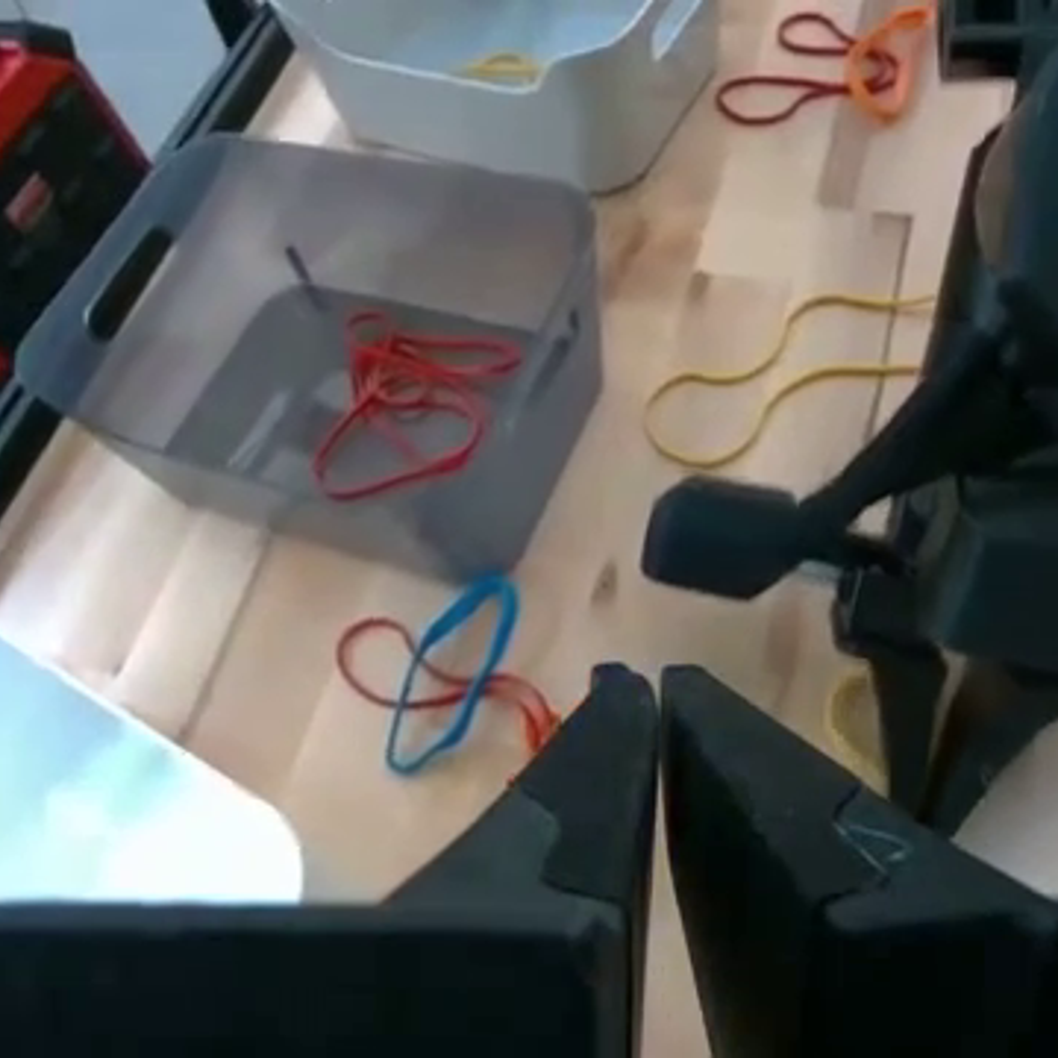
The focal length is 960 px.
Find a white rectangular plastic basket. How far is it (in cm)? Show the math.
Position in the image: (433, 98)
Edges: (330, 95), (697, 95)
Size in pixels = 697 - 330 = 367 px
Actual size ≈ 18.2 cm
Depth = focal length * actual size / size in pixels = 960 * 18.2 / 367 = 47.6 cm
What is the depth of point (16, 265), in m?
1.56
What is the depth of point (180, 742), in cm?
35.4
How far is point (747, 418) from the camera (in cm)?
37.7
